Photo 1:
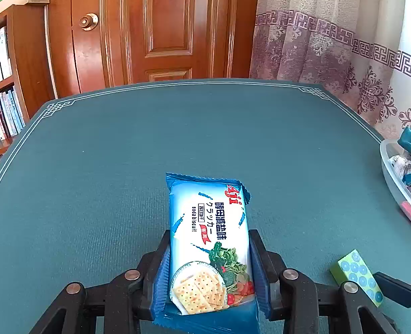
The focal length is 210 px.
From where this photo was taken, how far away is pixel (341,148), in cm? 28.4
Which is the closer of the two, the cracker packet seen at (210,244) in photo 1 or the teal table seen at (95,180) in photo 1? cracker packet
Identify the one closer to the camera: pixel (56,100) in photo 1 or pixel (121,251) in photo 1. pixel (121,251) in photo 1
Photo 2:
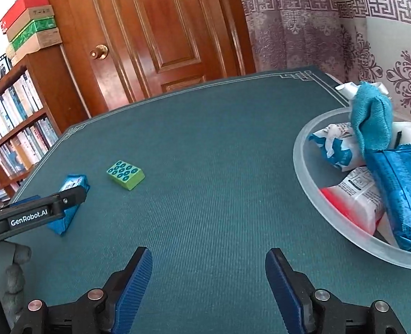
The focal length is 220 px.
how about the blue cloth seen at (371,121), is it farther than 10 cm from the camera Yes.
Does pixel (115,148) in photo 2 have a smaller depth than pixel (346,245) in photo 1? No.
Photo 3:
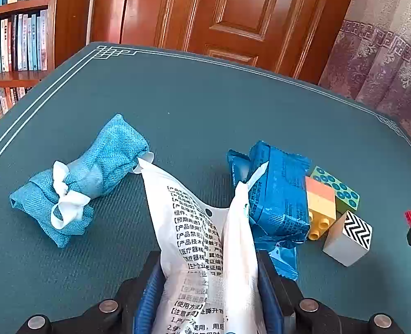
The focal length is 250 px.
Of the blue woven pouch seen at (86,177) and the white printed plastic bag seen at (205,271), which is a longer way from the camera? blue woven pouch
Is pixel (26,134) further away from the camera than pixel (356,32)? No.
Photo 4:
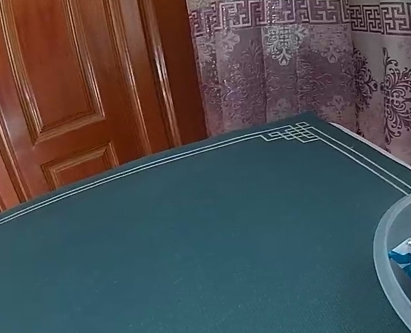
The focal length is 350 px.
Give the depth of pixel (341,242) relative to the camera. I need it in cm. 28.7
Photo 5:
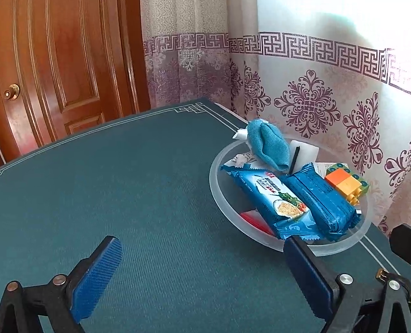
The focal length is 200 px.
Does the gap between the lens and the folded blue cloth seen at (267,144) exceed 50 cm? No.
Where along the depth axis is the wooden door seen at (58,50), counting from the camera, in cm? 54.7
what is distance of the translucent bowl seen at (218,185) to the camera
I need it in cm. 22.6
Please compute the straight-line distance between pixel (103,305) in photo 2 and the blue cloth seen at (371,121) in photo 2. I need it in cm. 21.6
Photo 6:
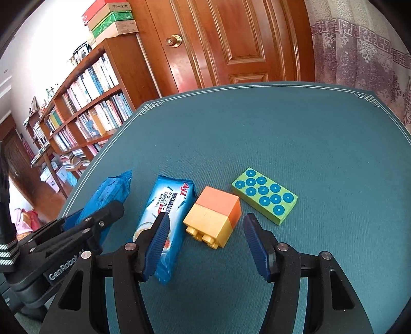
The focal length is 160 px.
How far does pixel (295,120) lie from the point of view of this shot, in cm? 21.3
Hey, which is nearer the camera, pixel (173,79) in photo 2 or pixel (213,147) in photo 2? pixel (213,147) in photo 2
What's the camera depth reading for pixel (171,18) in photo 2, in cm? 73.6
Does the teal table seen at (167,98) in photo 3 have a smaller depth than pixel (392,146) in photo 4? Yes.
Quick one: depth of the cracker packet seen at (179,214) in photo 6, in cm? 13.8
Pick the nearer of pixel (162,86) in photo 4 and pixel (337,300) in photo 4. pixel (337,300) in photo 4
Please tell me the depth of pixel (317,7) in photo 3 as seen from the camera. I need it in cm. 69.3
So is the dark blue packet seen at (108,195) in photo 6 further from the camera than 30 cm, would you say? No.
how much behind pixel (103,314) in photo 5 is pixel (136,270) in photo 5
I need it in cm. 4.4
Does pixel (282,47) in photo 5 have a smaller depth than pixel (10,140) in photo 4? Yes.
